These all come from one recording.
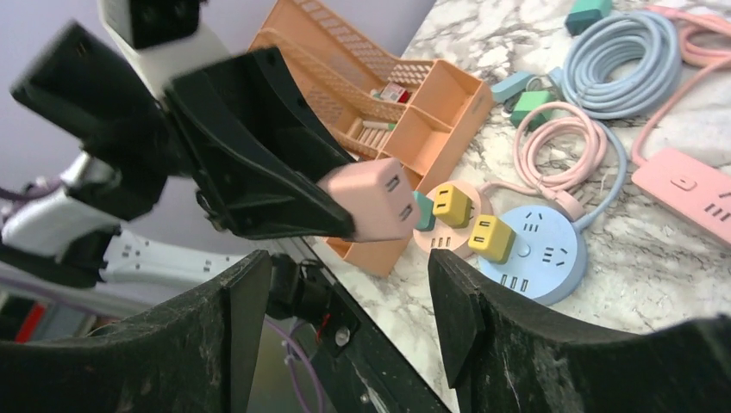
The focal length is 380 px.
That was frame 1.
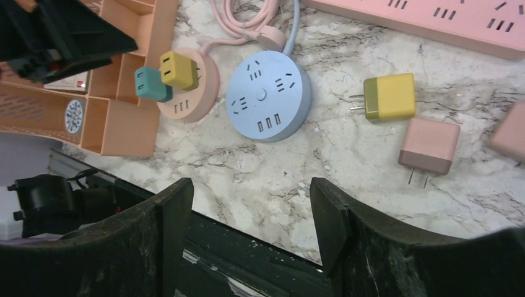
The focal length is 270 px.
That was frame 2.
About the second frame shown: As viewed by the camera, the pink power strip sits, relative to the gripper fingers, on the right.
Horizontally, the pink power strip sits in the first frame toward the right.
